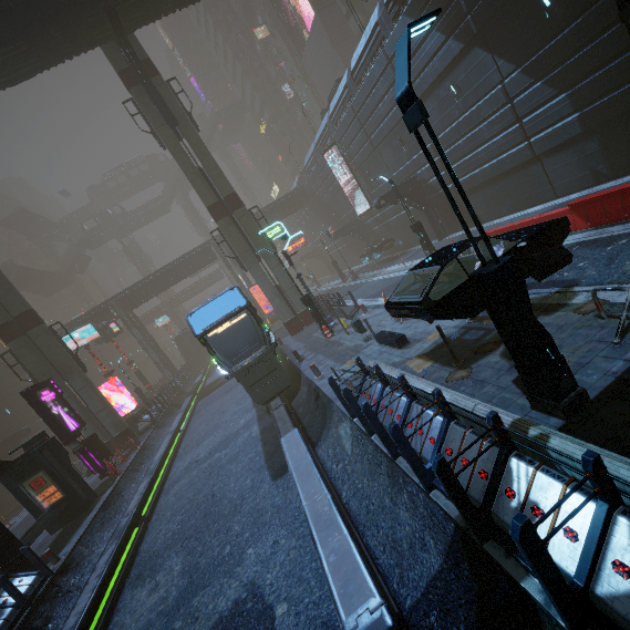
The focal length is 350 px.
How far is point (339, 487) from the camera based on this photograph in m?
8.40

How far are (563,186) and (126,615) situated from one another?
22627 millimetres

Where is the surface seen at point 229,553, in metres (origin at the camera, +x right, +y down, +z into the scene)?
(-2.12, 5.96, 8.72)

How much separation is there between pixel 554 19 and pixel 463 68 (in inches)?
186

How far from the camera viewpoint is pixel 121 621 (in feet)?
28.8

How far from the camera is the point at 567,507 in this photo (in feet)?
10.6

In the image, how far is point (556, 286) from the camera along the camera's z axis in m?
8.89

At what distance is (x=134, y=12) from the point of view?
20.5 meters

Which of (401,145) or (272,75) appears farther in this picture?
(272,75)

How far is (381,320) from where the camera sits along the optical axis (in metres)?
15.6

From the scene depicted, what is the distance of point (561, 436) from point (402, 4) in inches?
924

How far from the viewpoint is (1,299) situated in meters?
21.1

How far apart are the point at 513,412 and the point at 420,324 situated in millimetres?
6576

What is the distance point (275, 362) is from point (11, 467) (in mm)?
10832

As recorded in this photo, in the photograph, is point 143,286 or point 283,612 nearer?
point 283,612

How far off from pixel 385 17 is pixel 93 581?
28.1m

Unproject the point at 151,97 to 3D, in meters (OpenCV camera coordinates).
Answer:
(-9.89, -13.10, 22.41)

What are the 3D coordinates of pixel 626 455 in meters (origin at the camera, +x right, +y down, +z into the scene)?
(3.70, 1.68, 4.00)

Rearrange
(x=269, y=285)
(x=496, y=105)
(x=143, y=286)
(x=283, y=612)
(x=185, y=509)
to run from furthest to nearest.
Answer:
(x=143, y=286) > (x=269, y=285) > (x=496, y=105) > (x=185, y=509) > (x=283, y=612)

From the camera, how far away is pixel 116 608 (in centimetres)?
943

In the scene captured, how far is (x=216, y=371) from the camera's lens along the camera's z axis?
41144 millimetres

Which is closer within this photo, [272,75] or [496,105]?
[496,105]

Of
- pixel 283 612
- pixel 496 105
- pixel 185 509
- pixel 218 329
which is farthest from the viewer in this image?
pixel 496 105
